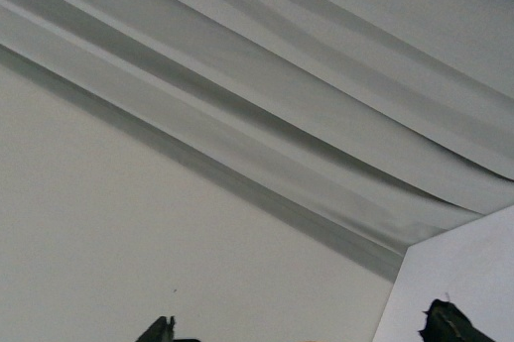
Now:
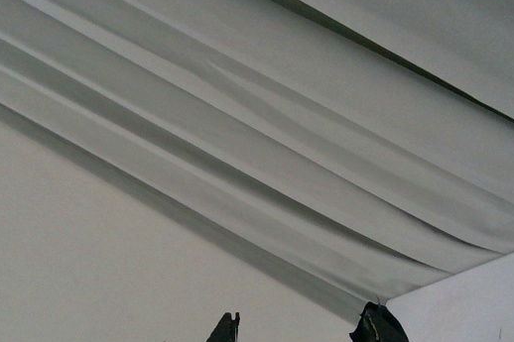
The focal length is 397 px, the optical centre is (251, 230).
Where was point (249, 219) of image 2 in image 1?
[261, 160]
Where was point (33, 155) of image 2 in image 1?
[29, 96]
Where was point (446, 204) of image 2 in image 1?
[484, 131]
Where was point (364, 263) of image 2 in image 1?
[386, 205]
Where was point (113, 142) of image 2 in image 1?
[111, 76]
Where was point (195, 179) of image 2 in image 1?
[202, 116]
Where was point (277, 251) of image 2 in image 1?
[291, 195]
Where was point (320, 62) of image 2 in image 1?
out of view
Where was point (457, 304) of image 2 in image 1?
[489, 247]
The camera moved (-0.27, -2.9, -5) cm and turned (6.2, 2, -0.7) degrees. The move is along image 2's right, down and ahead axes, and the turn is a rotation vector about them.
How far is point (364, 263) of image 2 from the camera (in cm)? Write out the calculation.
In image 1: (386, 205)
Lens distortion: small
Without the rotation = (386, 205) rotated by (-6.2, -2, 0.7) degrees = (371, 250)
Disparity in y = 250 − 263 = -13 px
Pixels from centre = 250 − 230 = 20 px
Depth = (focal length × move down − pixels from centre × move ahead) / disparity = (397 × (-2.9) − 20 × (-5)) / (-13) = (-1151.3 − (-100)) / (-13) = -1051.3 / (-13) = 80.9 cm
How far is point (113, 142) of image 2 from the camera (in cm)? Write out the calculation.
In image 1: (111, 76)
Lens distortion: small
Without the rotation = (111, 76) rotated by (-6.2, -2, 0.7) degrees = (102, 120)
Disparity in y = 120 − 142 = -22 px
Pixels from centre = 120 − 230 = -110 px
Depth = (focal length × move down − pixels from centre × move ahead) / disparity = (397 × (-2.9) − (-110) × (-5)) / (-22) = (-1151.3 − 550) / (-22) = -1701.3 / (-22) = 77.3 cm
